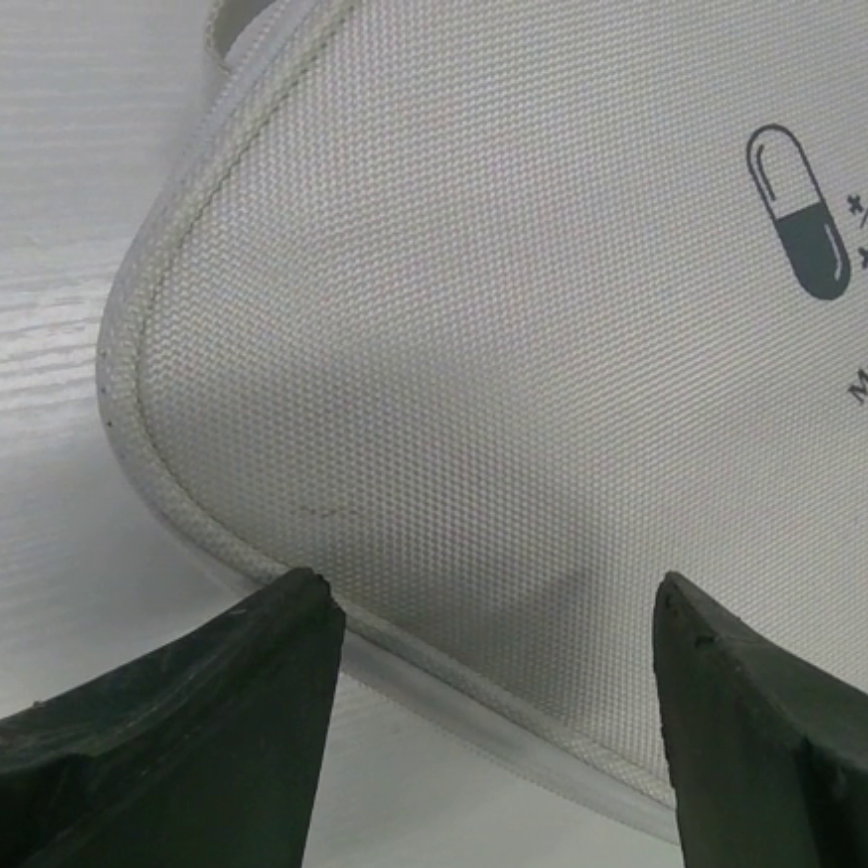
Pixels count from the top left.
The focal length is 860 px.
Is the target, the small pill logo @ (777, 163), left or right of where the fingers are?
right

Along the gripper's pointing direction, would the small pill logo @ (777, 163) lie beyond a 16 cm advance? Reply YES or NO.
NO

